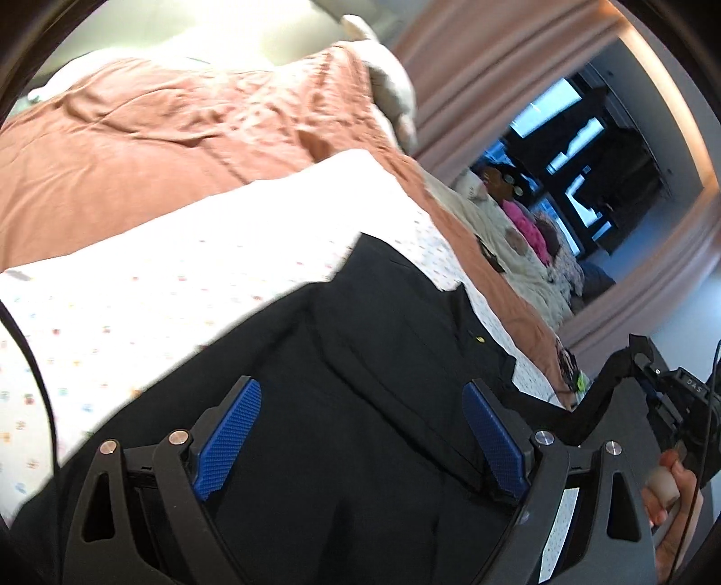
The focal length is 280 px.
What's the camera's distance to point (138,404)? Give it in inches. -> About 4.6 inches
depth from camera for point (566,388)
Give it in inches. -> About 27.5 inches
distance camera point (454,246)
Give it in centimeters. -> About 61.2 centimeters
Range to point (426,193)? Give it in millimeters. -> About 616 millimeters
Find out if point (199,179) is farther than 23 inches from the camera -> No
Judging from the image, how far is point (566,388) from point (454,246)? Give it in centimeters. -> About 63.9 centimeters
